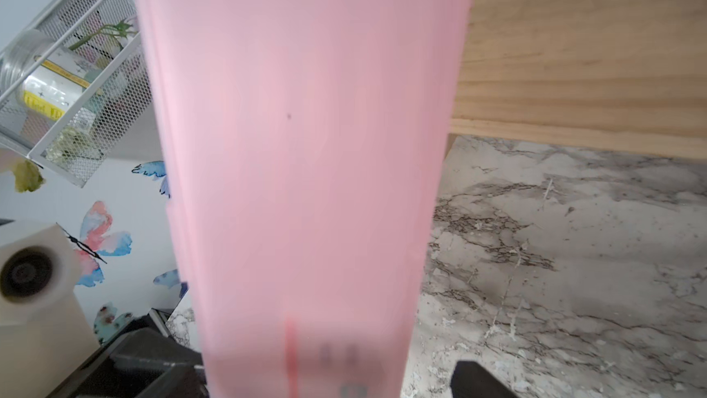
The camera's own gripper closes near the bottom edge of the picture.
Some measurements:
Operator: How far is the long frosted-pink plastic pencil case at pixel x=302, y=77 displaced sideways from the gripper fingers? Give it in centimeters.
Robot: The side-to-side move that centers the gripper on the long frosted-pink plastic pencil case at pixel x=302, y=77 is 0.4 cm left.
